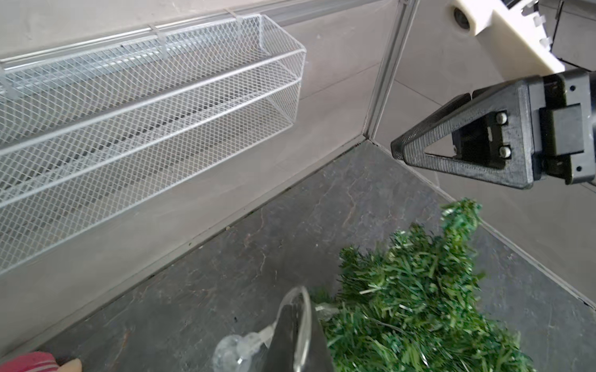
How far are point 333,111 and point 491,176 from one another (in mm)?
578

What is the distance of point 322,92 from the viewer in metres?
0.636

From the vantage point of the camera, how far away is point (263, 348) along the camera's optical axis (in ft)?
1.637

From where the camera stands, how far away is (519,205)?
2.168 feet

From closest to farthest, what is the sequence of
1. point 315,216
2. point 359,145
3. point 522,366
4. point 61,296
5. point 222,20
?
point 522,366 → point 222,20 → point 61,296 → point 315,216 → point 359,145

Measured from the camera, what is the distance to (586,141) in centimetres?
14.6

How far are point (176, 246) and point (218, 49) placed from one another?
42.5 centimetres

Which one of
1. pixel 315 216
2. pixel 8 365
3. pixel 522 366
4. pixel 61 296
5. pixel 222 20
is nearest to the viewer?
pixel 522 366

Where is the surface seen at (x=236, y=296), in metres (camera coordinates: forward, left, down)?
(0.550, 0.124, 0.207)

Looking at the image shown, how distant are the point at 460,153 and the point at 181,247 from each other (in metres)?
0.585

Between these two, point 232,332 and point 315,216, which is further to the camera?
point 315,216

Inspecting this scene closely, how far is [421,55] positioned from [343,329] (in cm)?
67.0

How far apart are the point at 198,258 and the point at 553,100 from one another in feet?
1.982

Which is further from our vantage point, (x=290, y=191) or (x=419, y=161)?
(x=290, y=191)

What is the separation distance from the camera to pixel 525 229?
0.678 meters

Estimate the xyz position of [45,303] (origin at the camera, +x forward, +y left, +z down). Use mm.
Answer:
(481, 445, 194)

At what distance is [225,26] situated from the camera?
1.181ft

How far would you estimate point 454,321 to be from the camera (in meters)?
0.193

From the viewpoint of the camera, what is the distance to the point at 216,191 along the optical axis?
59.5 centimetres

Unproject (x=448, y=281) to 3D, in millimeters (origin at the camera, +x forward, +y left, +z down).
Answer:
(188, -104, 62)

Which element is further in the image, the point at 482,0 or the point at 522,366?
the point at 522,366

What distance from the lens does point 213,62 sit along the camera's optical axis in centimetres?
37.6

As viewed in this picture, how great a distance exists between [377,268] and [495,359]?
10.7 cm
